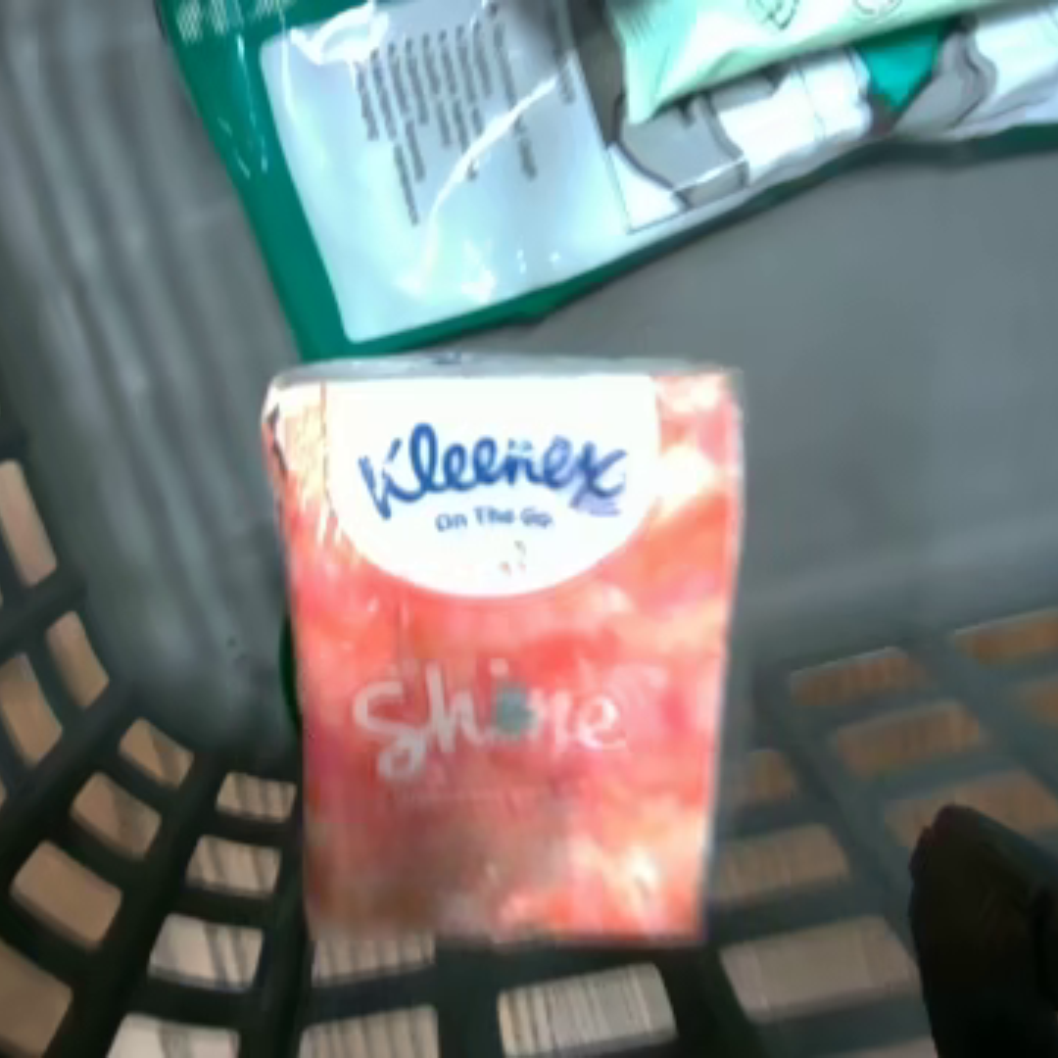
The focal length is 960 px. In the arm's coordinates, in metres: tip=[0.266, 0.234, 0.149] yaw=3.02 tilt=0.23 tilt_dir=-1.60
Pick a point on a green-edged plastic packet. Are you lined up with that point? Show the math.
Green-edged plastic packet: at (456, 189)
Where the gripper would land: (412, 773)
Error right in the image ≈ 0.006 m
Error up in the image ≈ 0.077 m
Image right, in the arm's axes = (cos(yaw), sin(yaw)) = (cos(3.02), sin(3.02)) = (-0.993, 0.121)
Image up, in the arm's axes = (-sin(yaw), cos(yaw)) = (-0.121, -0.993)
Move = error right · image right + error up · image up = 0.006 · (-0.993, 0.121) + 0.077 · (-0.121, -0.993) = (-0.015, -0.076) m
Target = tip + move = (0.266, 0.234) + (-0.015, -0.076) = (0.251, 0.158) m
Distance to move = √((-0.015)² + (-0.076)²) = 0.077 m
Lined up (within 0.02 m)? 0.077 ≥ 0.02, so no
